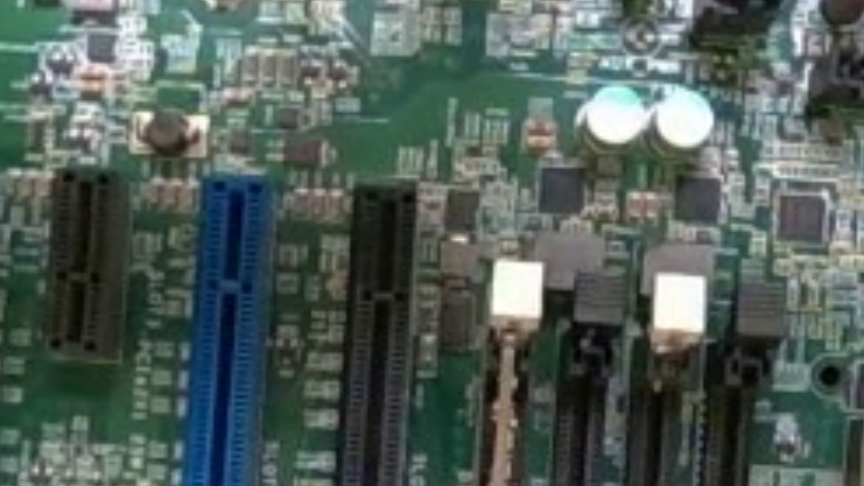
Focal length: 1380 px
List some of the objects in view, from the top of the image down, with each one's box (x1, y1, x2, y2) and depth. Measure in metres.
1. black plastic connector: [45, 168, 133, 364]; 0.185 m
2. white plastic connector: [490, 259, 546, 332]; 0.175 m
3. white plastic connector: [647, 273, 707, 353]; 0.173 m

